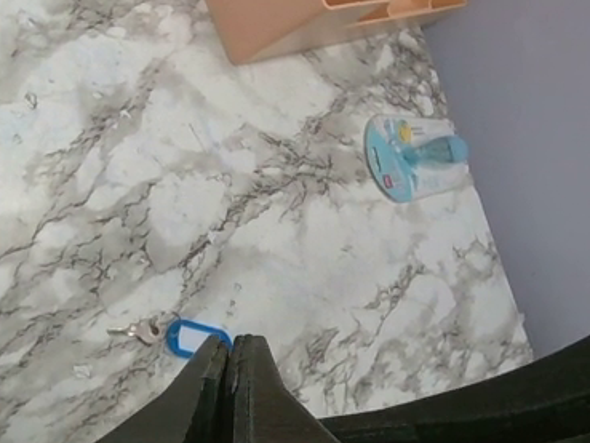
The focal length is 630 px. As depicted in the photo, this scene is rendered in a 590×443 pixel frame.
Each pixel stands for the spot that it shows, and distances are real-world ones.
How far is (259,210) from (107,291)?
13.6 cm

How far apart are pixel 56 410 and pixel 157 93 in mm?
199

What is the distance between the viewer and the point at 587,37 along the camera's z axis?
620mm

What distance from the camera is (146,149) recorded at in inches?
14.82

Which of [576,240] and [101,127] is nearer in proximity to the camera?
[101,127]

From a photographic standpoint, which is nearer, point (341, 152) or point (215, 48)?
point (215, 48)

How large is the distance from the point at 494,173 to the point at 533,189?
0.044 meters

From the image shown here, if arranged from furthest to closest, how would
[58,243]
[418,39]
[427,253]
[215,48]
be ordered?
[418,39] → [427,253] → [215,48] → [58,243]

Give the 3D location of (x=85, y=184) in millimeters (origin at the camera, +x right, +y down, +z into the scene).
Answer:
(-115, -20, 340)

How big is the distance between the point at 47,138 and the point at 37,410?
0.141m

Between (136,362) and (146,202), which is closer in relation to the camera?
(136,362)

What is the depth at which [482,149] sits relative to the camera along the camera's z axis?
70.6 centimetres

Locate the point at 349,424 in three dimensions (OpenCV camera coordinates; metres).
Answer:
(0.014, 0.051, 0.156)

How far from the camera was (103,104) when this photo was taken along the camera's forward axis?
1.186ft

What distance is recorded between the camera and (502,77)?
67.4cm

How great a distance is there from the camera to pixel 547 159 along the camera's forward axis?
2.202ft

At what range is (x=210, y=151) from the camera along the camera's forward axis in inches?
16.31

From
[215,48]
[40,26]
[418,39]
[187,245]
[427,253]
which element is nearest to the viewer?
[40,26]

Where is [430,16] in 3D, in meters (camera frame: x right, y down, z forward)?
(0.132, -0.199, 0.635)

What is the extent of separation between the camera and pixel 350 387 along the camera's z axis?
46.3 cm

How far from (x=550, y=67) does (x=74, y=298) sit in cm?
52.8

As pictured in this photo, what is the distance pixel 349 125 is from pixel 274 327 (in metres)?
0.200

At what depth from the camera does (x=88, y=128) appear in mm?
351
